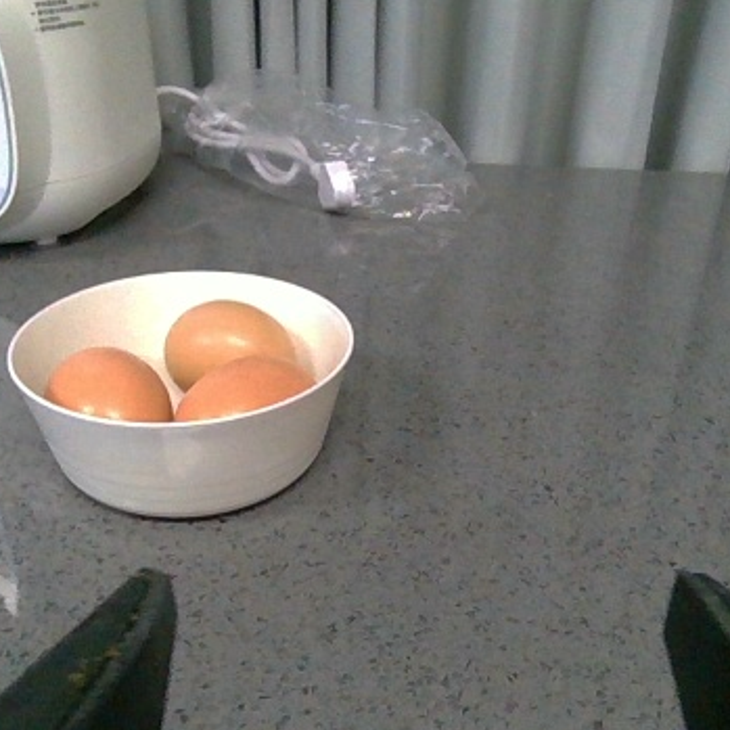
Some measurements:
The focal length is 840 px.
Which way must you shift to be aligned with the white bowl seen at x=149, y=469: left or right? Answer: left
How far is the white bowl seen at x=149, y=469 beyond where the jaws currently end, along the gripper axis, in metres? Number only. Answer: 0.14
Give me the side offset to the egg seen at x=101, y=381, measured from the fingertips. (in metres) Answer: left 0.09
